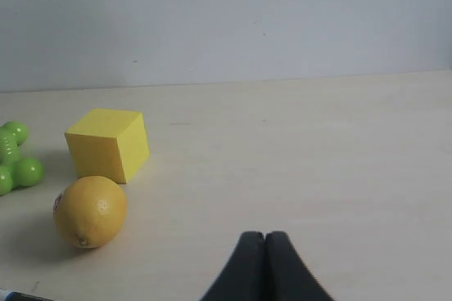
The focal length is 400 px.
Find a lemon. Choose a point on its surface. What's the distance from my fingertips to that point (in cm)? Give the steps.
Where the fingertips would meet: at (266, 262), depth: about 12.0 cm
Lemon: at (90, 210), depth: about 33.3 cm
Forward = object depth - fingertip depth = 33.3 - 12.0 = 21.3 cm
Right of the fingertips: about -14.1 cm
Down from the fingertips: about 1.7 cm
Total distance = sqrt(forward^2 + right^2 + down^2) = sqrt(21.3^2 + (-14.1)^2 + 1.7^2) = 25.6 cm
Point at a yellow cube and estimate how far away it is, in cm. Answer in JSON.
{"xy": [108, 145], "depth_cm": 42.0}
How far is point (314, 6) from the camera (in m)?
0.621
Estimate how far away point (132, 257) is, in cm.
35.3
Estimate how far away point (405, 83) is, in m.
0.672
